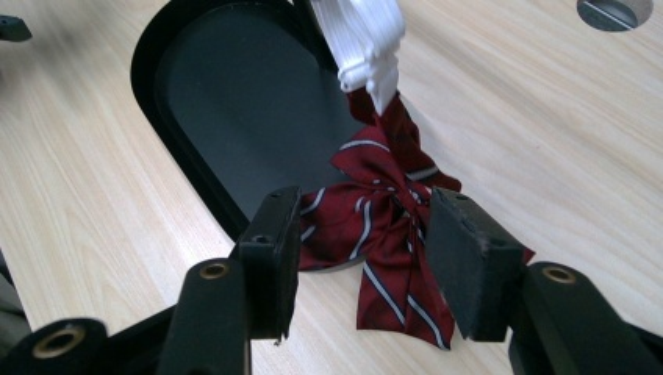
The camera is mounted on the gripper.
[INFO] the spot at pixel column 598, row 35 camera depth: 255 millimeters.
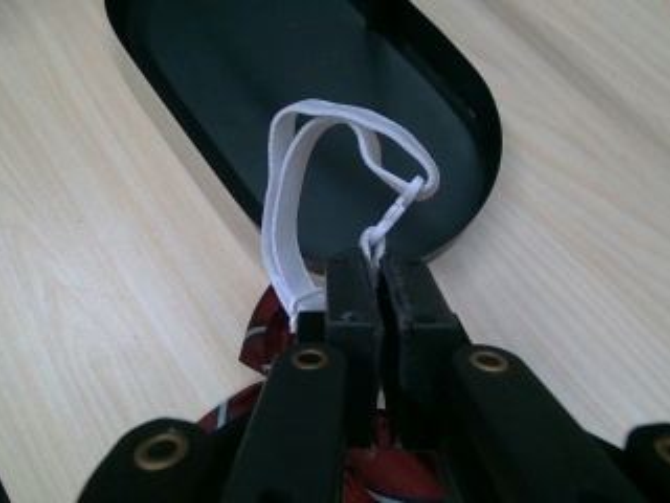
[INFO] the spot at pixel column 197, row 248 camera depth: 268 millimeters.
